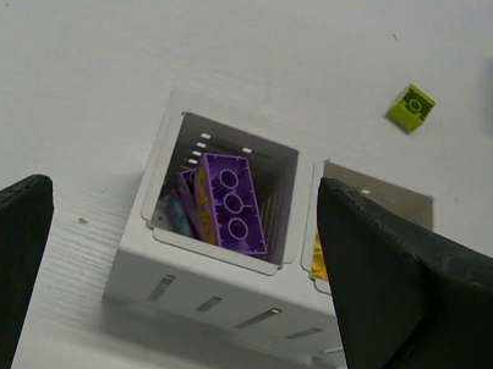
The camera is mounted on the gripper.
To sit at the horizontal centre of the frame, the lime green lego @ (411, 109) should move left.
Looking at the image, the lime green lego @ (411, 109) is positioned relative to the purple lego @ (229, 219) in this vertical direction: up.
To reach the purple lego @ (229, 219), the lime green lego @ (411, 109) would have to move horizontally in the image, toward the left.
